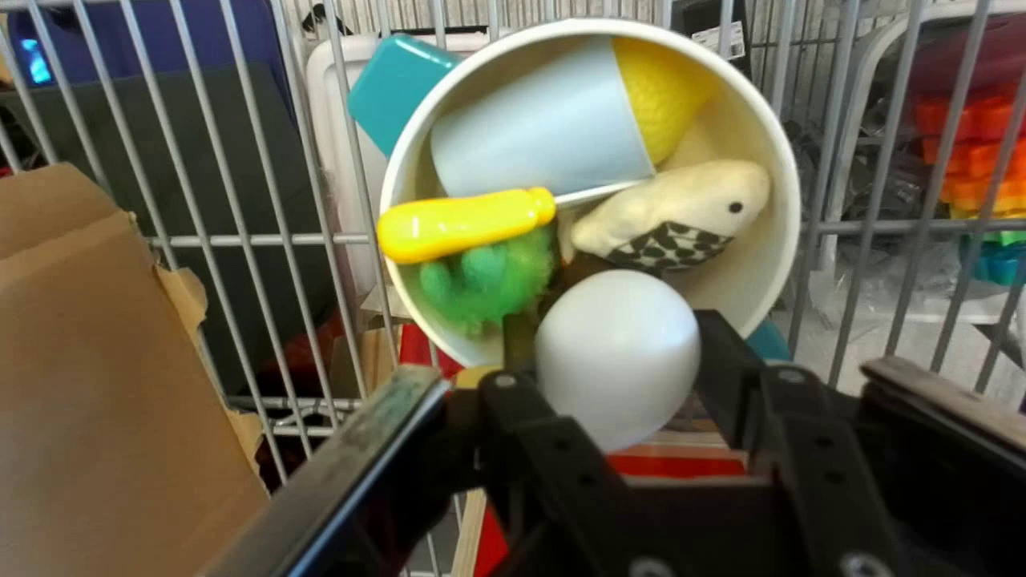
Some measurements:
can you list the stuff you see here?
there's a round white container holding a pale blue cup, a yellow-handled tool, a small pale toy, something fuzzy and green and something yellow, plus a white ball in the gripper, a wire rack and some cardboard.
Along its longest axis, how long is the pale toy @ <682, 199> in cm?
5.7 cm
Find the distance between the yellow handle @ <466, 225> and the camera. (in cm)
17.3 cm
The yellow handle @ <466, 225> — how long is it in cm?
5.5 cm
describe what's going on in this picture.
a dark gripper is holding a smooth white ball near a round, cream-colored container full of mixed items. the container sits on a metal wire rack, with a piece of brown cardboard off to the left. more bins and colorful things can be seen below through the bars.
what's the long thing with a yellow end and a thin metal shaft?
it looks like a screwdriver.
